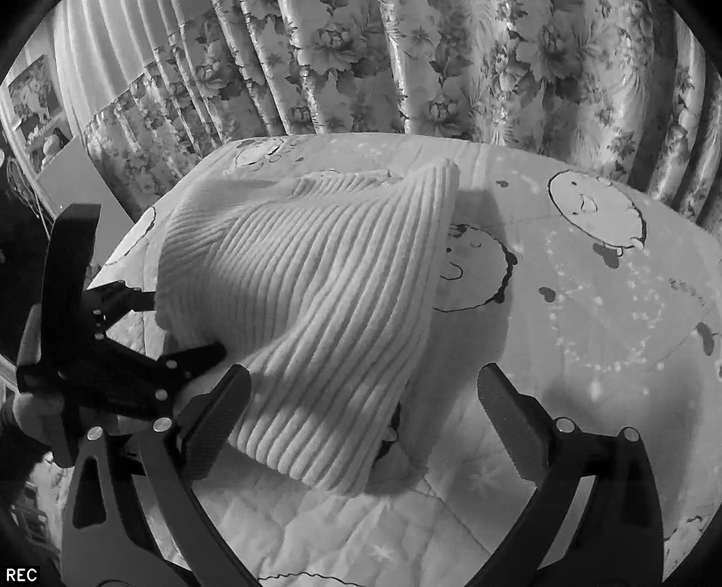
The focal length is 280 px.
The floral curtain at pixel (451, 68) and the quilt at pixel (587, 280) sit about 52 centimetres from each other.
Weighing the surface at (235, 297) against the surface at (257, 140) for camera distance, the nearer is the surface at (235, 297).
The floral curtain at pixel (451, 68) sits 42 centimetres from the camera.
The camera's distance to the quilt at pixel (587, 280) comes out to 18 centimetres.
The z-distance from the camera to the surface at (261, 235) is 17 centimetres.
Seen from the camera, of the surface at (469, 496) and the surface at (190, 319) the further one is the surface at (190, 319).
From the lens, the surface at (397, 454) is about 14 centimetres away.
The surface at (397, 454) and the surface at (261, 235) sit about 16 centimetres from each other.
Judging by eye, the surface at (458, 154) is 31 centimetres from the camera.
